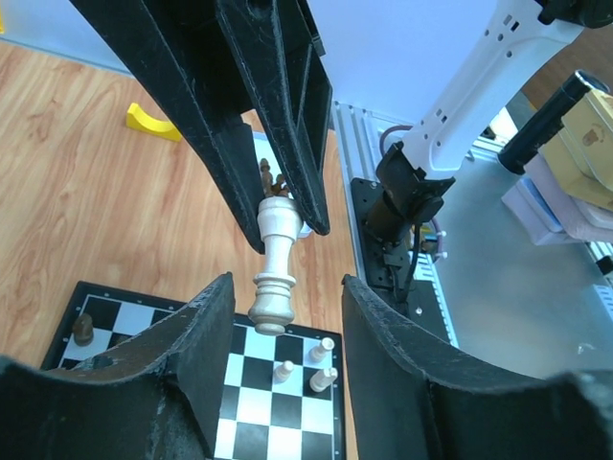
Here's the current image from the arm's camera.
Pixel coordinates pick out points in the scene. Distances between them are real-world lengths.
The vector from point (11, 119) to point (350, 161) has a length of 49 cm.
The vector from point (416, 277) to point (527, 164) has a length of 44 cm.
The vector from point (397, 333) to point (594, 227) has a length of 76 cm.
From the lens, point (350, 161) is about 70 cm away.
The scene depth at point (397, 333) is 9 cm.
Between point (11, 119) and point (594, 227), the lens is nearest to point (11, 119).
From the viewpoint of this photo, point (162, 285) is 44 cm away.
For point (527, 164) versus point (416, 277), closer to the camera is point (416, 277).
